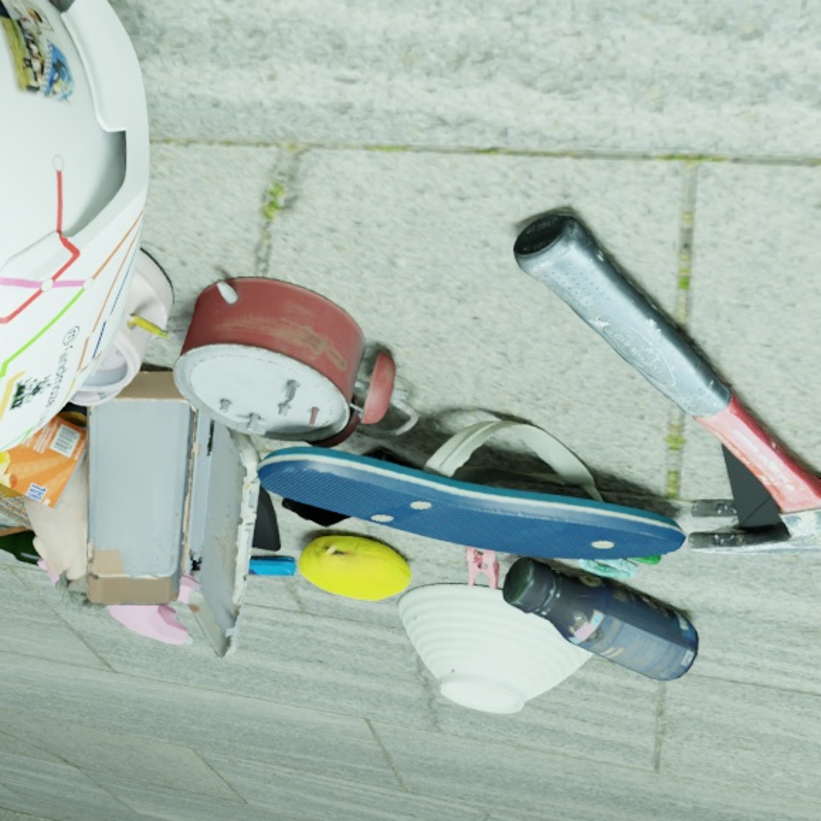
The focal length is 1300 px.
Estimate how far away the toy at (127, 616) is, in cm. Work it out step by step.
Endpoints: (38, 565), (195, 585)
Real size ≈ 14.2 cm
Size in the image = √((195 − 38)² + (585 − 565)²) = 158 px
Distance from the camera = focal length × real size / size in the image = 1300 × 14.2 / 158 = 116.8 cm
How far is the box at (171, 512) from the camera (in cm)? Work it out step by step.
Endpoints: (143, 372), (224, 654)
Real size ≈ 20.9 cm
Size in the image = √((224 − 143)² + (654 − 372)²) = 293 px
Distance from the camera = focal length × real size / size in the image = 1300 × 20.9 / 293 = 92.7 cm
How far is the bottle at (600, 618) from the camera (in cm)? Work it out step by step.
Endpoints: (506, 573), (695, 658)
Real size ≈ 16.0 cm
Size in the image = √((695 − 506)² + (658 − 573)²) = 207 px
Distance from the camera = focal length × real size / size in the image = 1300 × 16.0 / 207 = 100.5 cm
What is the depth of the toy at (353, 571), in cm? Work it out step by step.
Endpoints: (301, 554), (411, 579)
Real size ≈ 9.3 cm
Size in the image = √((411 − 301)² + (579 − 554)²) = 113 px
Distance from the camera = focal length × real size / size in the image = 1300 × 9.3 / 113 = 107.0 cm
